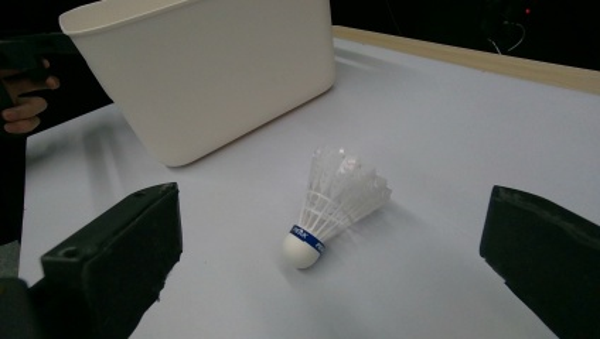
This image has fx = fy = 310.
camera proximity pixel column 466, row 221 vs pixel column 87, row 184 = Pixel column 466, row 221
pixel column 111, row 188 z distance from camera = 12.8 inches
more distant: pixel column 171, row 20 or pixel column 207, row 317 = Pixel column 171, row 20
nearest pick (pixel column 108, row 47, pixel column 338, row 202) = Pixel column 338, row 202
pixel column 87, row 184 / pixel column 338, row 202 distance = 11.7 inches
